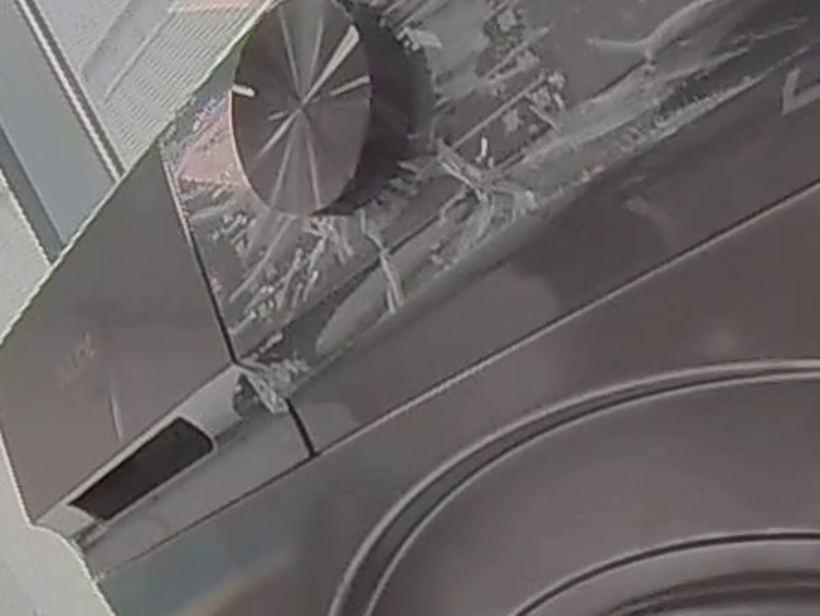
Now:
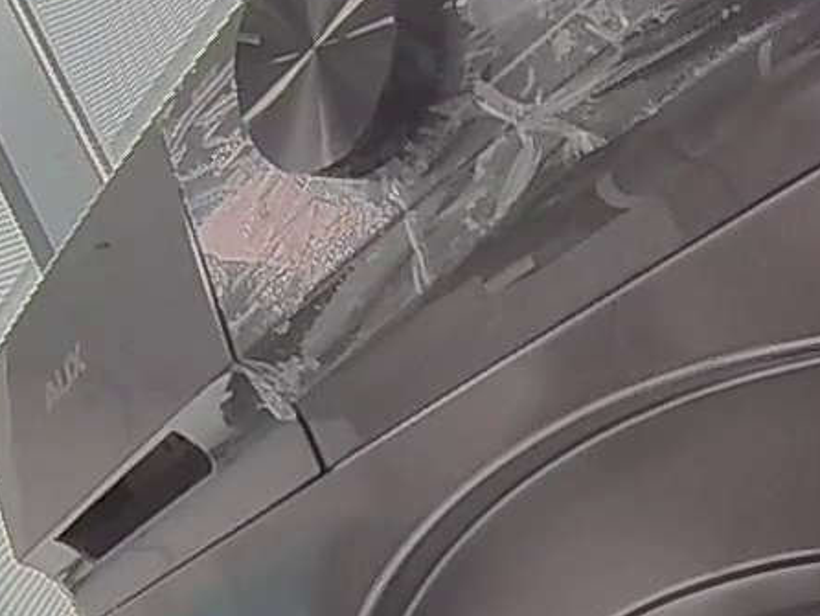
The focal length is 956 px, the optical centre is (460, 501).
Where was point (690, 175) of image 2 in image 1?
[616, 233]
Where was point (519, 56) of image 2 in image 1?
[475, 127]
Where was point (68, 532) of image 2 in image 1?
[81, 498]
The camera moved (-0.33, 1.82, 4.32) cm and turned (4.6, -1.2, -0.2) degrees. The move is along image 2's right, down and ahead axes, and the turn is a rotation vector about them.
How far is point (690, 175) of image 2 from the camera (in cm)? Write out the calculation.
In image 1: (616, 233)
Lens distortion: too large to triangulate
Depth by eye ~ 17.6 cm
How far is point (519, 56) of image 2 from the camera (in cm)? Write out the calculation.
In image 1: (475, 127)
Lens distortion: too large to triangulate
Depth by eye ~ 18.2 cm
